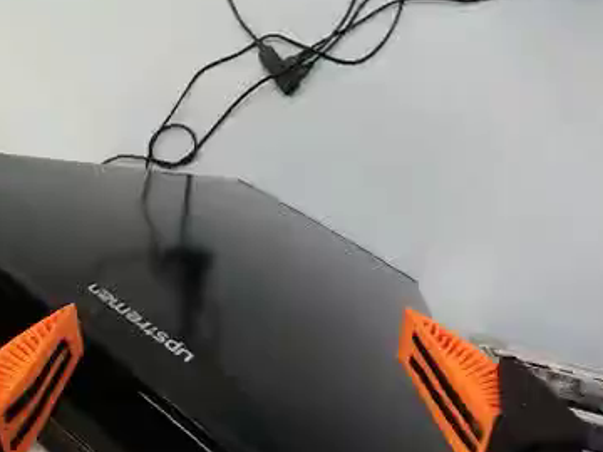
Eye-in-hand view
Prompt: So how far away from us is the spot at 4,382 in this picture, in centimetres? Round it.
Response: 12

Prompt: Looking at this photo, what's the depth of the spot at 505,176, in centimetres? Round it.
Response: 87

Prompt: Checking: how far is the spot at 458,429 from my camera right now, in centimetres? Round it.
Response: 14

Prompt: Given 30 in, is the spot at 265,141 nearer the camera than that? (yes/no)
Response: No.

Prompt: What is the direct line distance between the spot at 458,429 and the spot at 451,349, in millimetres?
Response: 27

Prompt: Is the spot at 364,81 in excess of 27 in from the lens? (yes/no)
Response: Yes.

